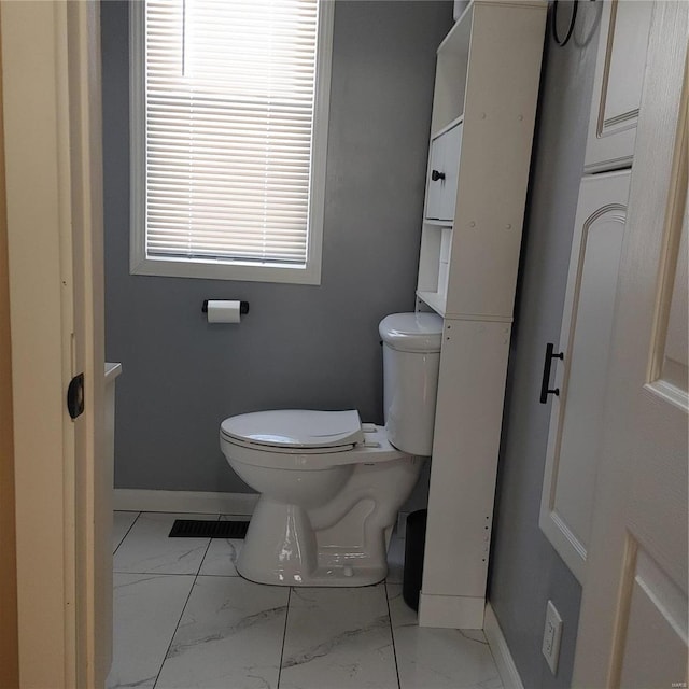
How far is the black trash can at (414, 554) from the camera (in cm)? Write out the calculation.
Edge pixels: (418, 509), (411, 609)
True span ~ 32.7 cm
Span in pixels = sqrt((418 - 411)**2 + (609 - 509)**2) = 100 px
Focal length ~ 680 px
Depth = focal length * true span / span in pixels = 680 * 32.7 / 100 = 222.4 cm
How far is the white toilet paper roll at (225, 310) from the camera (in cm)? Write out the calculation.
Edge pixels: (206, 311), (240, 311)
True span ~ 13.0 cm
Span in pixels = 240 - 206 = 34 px
Depth = focal length * true span / span in pixels = 680 * 13.0 / 34 = 260.0 cm
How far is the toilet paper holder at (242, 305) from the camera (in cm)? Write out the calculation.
Edge pixels: (202, 305), (249, 308)
True span ~ 18.6 cm
Span in pixels = sqrt((249 - 202)**2 + (308 - 305)**2) = 47 px
Depth = focal length * true span / span in pixels = 680 * 18.6 / 47 = 269.1 cm
